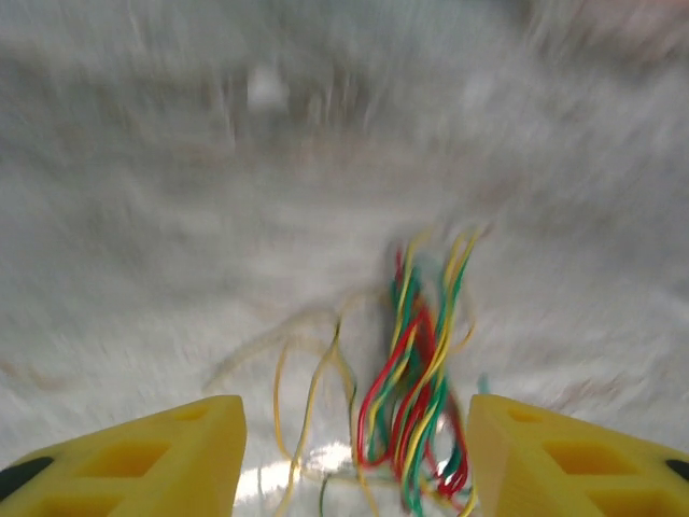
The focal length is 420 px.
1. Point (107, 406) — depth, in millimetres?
Approximately 183mm
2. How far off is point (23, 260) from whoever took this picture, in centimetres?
Approximately 17.7cm
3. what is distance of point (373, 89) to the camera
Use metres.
Approximately 0.241m
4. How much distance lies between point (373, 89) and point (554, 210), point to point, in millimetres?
Approximately 144mm
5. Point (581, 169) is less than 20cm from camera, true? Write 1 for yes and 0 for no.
0
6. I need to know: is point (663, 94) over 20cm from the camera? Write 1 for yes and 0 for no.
1
